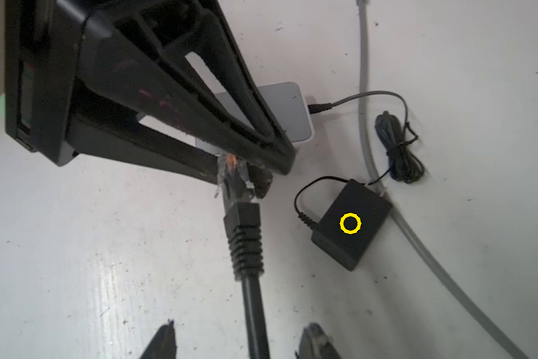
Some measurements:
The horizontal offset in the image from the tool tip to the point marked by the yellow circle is 0.079 m to the right.
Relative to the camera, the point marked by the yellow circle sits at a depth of 0.213 m.
